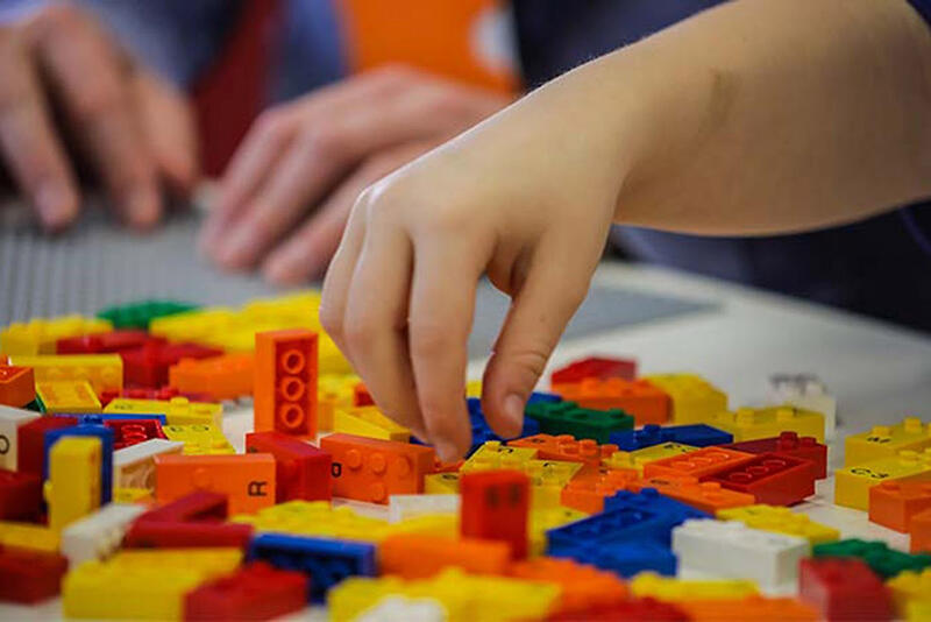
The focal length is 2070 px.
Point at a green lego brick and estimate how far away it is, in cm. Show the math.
Pixel: (578, 421)
Endpoints: (526, 414), (632, 426)
Span in the image = sqrt((632 - 526)^2 + (426 - 414)^2) = 107 px
Real span: about 3.1 cm
Distance from the camera = focal length * real span / span in the image = 2070 * 3.1 / 107 = 60.0 cm
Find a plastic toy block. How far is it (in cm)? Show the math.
Pixel: (739, 551)
Endpoints: (673, 539), (798, 562)
Span in the image = sqrt((798 - 673)^2 + (562 - 539)^2) = 127 px
Real span: about 2.9 cm
Distance from the camera = focal length * real span / span in the image = 2070 * 2.9 / 127 = 47.3 cm
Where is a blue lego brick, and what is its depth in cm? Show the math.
Pixel: (315, 559)
Endpoints: (249, 549), (377, 569)
Span in the image = sqrt((377 - 249)^2 + (569 - 549)^2) = 130 px
Real span: about 2.9 cm
Distance from the camera = focal length * real span / span in the image = 2070 * 2.9 / 130 = 46.2 cm
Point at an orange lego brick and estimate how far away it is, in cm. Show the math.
Pixel: (440, 556)
Endpoints: (378, 555), (510, 556)
Span in the image = sqrt((510 - 378)^2 + (556 - 555)^2) = 132 px
Real span: about 2.9 cm
Distance from the camera = focal length * real span / span in the image = 2070 * 2.9 / 132 = 45.5 cm
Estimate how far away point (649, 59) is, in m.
0.566
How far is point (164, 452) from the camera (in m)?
0.524
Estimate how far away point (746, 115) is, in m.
0.602
